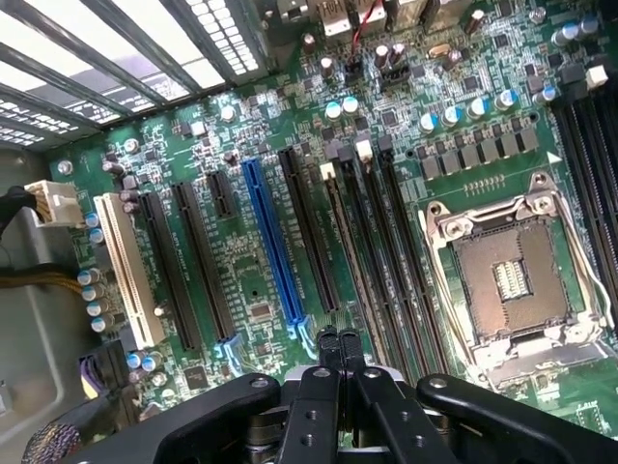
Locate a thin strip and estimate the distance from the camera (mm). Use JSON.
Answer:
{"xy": [356, 255], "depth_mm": 205}

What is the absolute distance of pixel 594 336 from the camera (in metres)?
0.195

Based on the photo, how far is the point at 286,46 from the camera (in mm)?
208

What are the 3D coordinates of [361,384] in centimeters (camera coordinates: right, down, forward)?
(1.5, 4.1, 10.5)

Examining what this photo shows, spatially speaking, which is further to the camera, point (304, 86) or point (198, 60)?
point (304, 86)

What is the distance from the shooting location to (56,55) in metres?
0.141

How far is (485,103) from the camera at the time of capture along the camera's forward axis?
192 millimetres

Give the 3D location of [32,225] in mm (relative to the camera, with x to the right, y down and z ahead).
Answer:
(-151, -6, 206)

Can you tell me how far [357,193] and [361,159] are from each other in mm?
20

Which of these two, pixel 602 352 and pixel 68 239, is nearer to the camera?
pixel 602 352

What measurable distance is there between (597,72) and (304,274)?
0.566 feet

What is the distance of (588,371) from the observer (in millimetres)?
199

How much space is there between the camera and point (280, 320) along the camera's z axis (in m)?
0.213

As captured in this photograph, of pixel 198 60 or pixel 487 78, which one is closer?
pixel 198 60

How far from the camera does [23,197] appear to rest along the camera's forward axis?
0.564 feet

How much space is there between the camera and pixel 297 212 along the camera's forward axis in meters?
0.198

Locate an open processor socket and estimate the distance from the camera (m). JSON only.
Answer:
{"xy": [502, 280], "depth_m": 0.202}

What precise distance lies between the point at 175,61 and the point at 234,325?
5.41 inches

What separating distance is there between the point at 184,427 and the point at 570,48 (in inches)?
9.52
